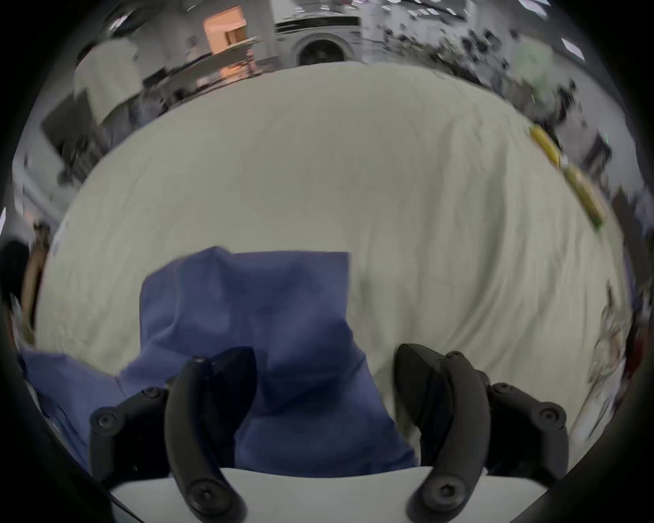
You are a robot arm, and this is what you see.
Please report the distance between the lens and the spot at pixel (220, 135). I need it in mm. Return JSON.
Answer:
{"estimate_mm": 172}
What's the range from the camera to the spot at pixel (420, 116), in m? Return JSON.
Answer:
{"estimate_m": 0.167}
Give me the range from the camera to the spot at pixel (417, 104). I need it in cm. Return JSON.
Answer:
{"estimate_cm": 18.3}
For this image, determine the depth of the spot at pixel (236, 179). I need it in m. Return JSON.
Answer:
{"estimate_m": 0.137}
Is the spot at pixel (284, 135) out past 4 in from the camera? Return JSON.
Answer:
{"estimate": true}
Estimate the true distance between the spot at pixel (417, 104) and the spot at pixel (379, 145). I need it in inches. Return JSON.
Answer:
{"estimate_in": 5.1}
